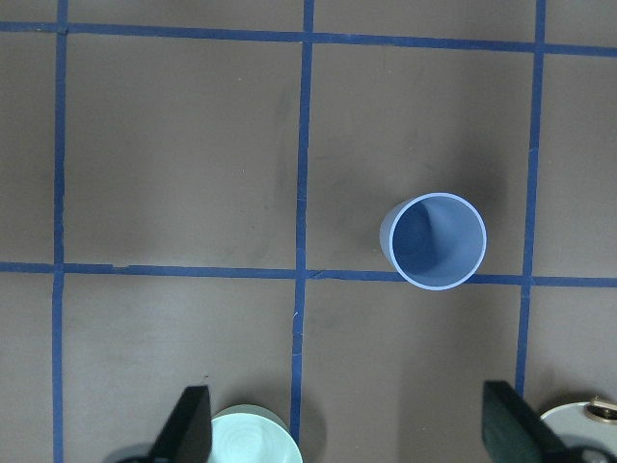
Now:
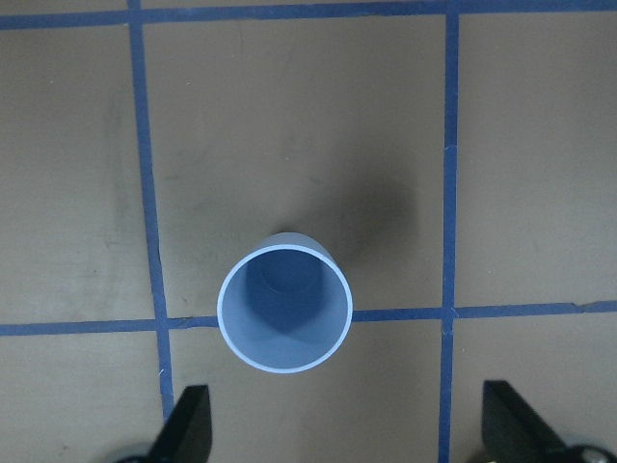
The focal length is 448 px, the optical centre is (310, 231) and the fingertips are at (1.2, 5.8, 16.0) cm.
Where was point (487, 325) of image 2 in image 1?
[557, 292]
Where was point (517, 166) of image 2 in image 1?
[584, 168]
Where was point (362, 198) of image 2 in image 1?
[465, 183]
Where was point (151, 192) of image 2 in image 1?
[305, 168]
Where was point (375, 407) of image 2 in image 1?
[464, 355]
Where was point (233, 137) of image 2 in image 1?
[371, 130]
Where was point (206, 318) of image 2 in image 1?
[335, 272]
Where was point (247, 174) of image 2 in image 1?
[378, 159]
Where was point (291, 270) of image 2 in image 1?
[405, 237]
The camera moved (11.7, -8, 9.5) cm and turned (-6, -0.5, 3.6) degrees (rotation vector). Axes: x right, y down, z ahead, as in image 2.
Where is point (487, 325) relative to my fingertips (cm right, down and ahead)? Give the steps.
Match in image 1: (557, 292)
Lens distortion: small
Without the rotation = (557, 292) rotated by (6, 0.5, -3.6) degrees = (562, 229)
Disparity in y = 229 − 325 = -96 px
Pixels from centre = 229 − 231 = -2 px
Depth = (focal length × move down − pixels from centre × move ahead) ÷ disparity = (448 × (-8) − (-2) × 9.5) ÷ (-96) = (-3584 − (-19)) ÷ (-96) = -3565 ÷ (-96) = 37.1 cm
Right of the camera = (x − centre x) × depth ÷ focal length = (487 − 310) × 37.1 ÷ 448 = 14.7 cm
Down from the camera = (y − centre y) × depth ÷ focal length = (325 − 231) × 37.1 ÷ 448 = 7.8 cm
From the fingertips = (right, down, depth) − fingertips = (14.7, 7.8, 37.1) − (1.2, 5.8, 16.0) = (13.5, 2.0, 21.1) cm
Between the fingers? no
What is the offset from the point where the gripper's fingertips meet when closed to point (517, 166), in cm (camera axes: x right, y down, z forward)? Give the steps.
Match in image 1: (584, 168)
Lens distortion: small
Without the rotation = (584, 168) rotated by (6, 0.5, -3.6) degrees = (590, 101)
Disparity in x = 590 − 517 = 73 px
Pixels from centre = 590 − 310 = 280 px
Depth = (focal length × move right − pixels from centre × move ahead) ÷ disparity = (448 × 11.7 − 280 × 9.5) ÷ 73 = (5241.6 − 2660) ÷ 73 = 2581.6 ÷ 73 = 35.4 cm
Right of the camera = (x − centre x) × depth ÷ focal length = (517 − 310) × 35.4 ÷ 448 = 16.4 cm
Down from the camera = (y − centre y) × depth ÷ focal length = (166 − 231) × 35.4 ÷ 448 = -5.1 cm
From the fingertips = (right, down, depth) − fingertips = (16.4, -5.1, 35.4) − (1.2, 5.8, 16.0) = (15.2, -10.9, 19.4) cm
Between the fingers? no
